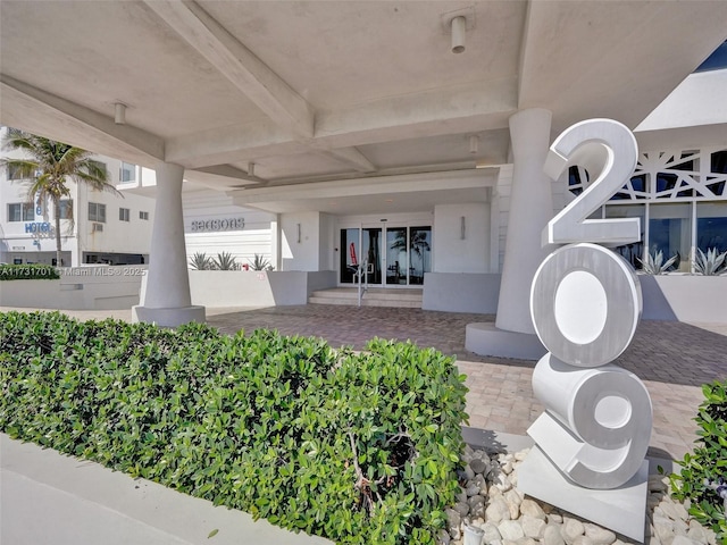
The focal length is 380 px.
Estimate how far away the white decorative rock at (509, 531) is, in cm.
202.5
